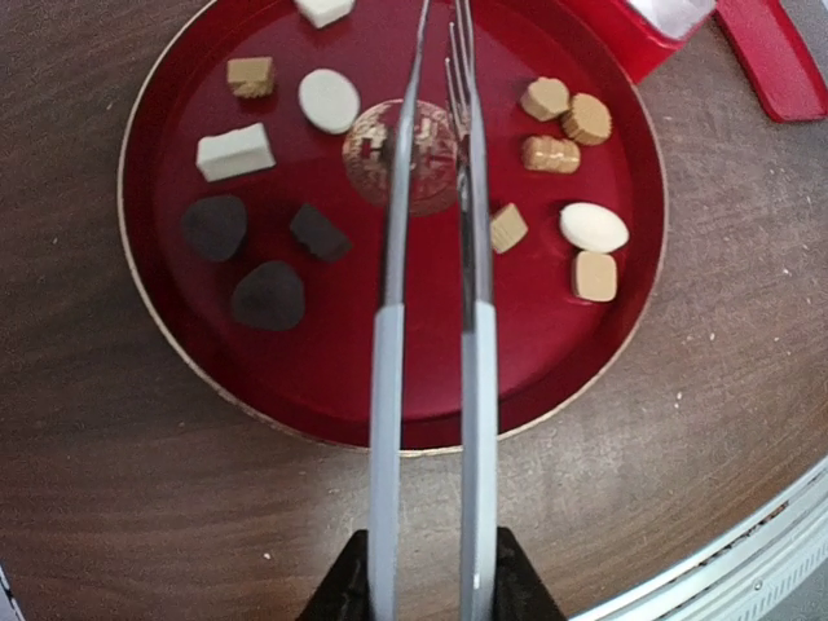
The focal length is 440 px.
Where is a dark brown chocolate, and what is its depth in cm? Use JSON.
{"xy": [268, 298], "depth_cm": 18.7}
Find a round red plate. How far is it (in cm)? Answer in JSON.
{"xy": [303, 375], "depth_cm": 20.6}
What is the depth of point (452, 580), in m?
0.216
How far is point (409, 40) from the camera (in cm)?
22.5
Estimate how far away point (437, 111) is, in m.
0.225
